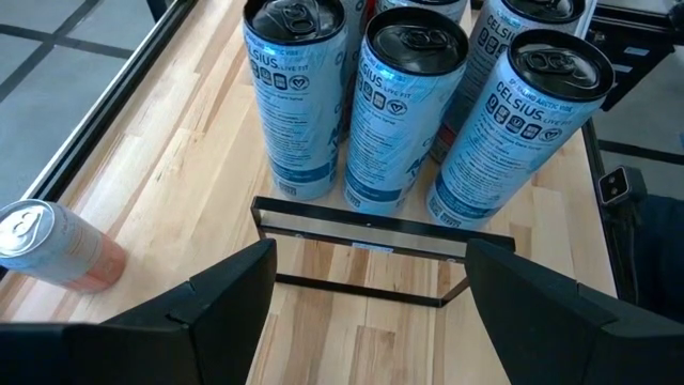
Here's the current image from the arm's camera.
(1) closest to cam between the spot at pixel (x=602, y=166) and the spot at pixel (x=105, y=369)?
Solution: The spot at pixel (x=105, y=369).
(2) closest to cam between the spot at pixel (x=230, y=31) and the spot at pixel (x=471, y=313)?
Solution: The spot at pixel (x=471, y=313).
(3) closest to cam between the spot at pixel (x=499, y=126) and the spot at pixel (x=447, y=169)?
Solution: The spot at pixel (x=499, y=126).
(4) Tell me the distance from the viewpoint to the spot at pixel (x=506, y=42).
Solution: Approximately 205 mm.
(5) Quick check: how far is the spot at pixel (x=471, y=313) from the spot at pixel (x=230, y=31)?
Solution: Approximately 608 mm.
